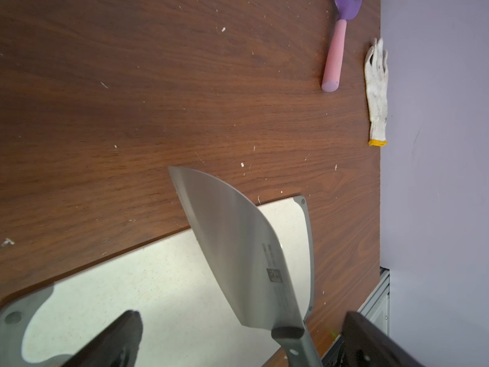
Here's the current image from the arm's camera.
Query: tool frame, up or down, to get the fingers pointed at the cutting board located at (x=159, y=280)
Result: down
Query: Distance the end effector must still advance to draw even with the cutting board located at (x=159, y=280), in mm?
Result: 75
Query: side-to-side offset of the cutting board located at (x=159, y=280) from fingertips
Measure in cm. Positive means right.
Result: -7.7
